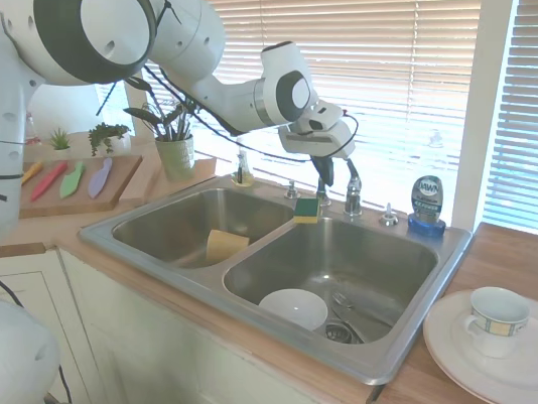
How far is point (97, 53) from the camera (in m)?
0.35
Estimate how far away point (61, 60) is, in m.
0.36
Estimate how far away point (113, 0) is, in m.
0.35
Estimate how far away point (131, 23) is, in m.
0.36
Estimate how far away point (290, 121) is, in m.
0.73
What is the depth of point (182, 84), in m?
0.61
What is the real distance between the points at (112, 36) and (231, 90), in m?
0.40
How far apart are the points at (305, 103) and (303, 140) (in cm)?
15.0
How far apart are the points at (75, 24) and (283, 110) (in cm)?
40.6
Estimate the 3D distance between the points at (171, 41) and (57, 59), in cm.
16.1
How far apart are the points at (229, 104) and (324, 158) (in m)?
0.26
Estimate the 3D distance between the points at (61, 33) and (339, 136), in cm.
54.6
